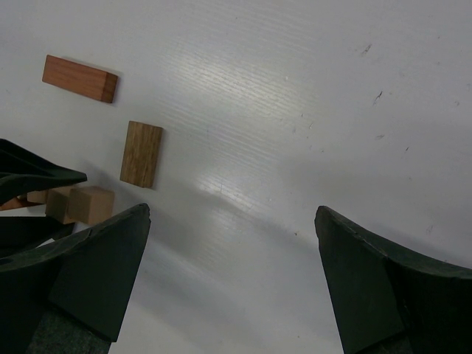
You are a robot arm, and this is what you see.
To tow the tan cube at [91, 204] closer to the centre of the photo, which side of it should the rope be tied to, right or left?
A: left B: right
B

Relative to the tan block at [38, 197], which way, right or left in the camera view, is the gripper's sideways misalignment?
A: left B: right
B

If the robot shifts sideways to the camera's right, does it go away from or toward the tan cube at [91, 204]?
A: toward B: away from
B

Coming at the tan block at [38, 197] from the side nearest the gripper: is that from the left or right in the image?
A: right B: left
A

